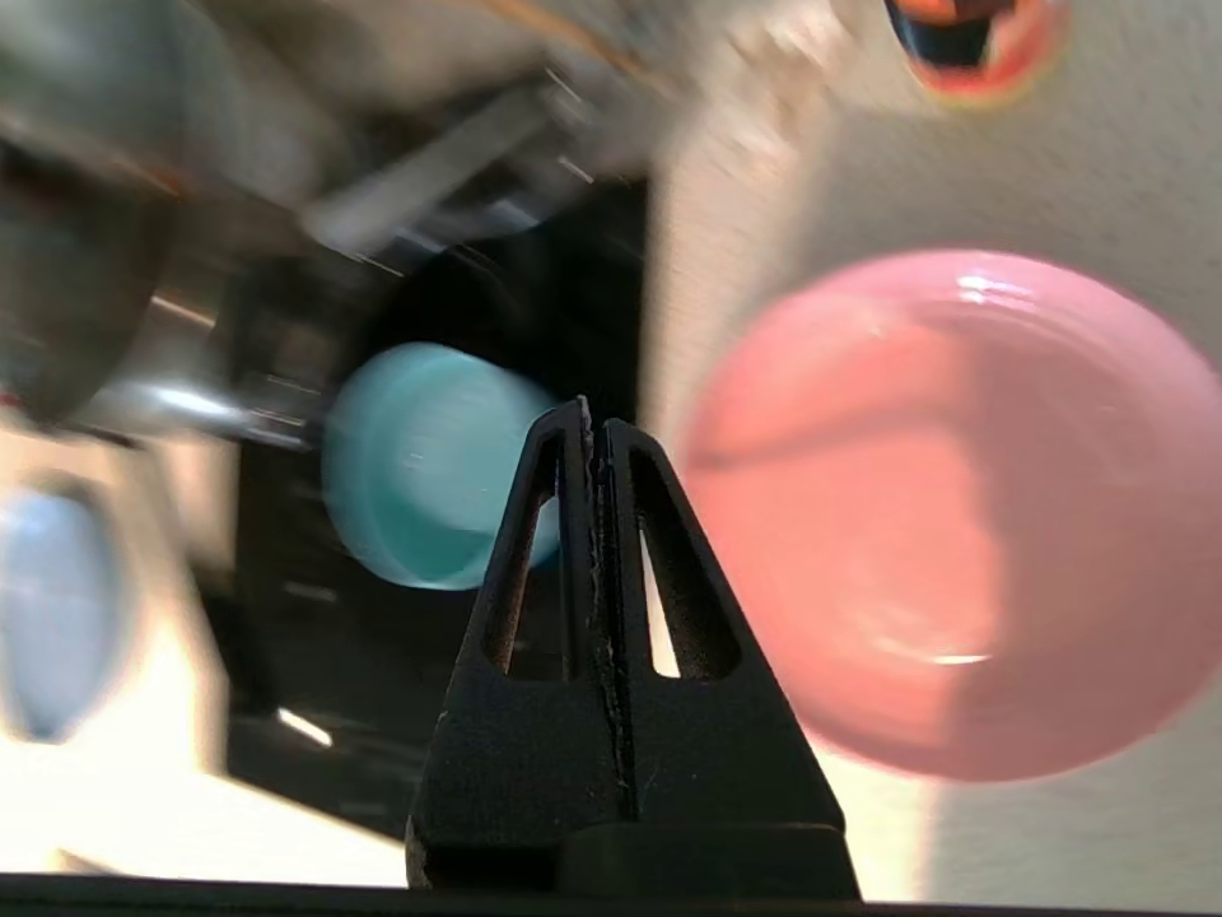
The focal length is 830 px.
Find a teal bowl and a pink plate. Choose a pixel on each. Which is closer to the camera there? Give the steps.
Teal bowl: at (433, 415), depth ≈ 42.4 cm
Pink plate: at (976, 485), depth ≈ 31.4 cm
Compare the depths: 31.4 < 42.4
Closer to the camera: pink plate
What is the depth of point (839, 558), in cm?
33.3
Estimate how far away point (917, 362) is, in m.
0.33
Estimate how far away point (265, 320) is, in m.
0.44
